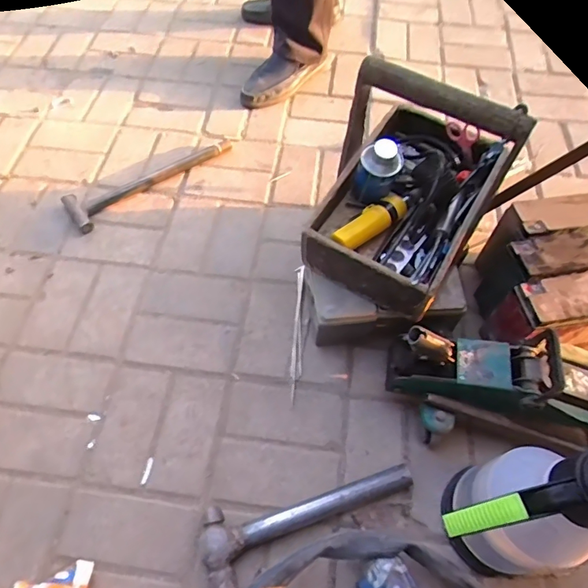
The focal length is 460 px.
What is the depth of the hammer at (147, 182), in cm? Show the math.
Edges: (63, 205), (231, 147)
Real size across the line of sight ≈ 39.6 cm
Size in the image = √((231 - 63)² + (205 - 147)²) = 178 px
Depth = focal length · real size / size in the image = 460 · 39.6 / 178 = 102.3 cm
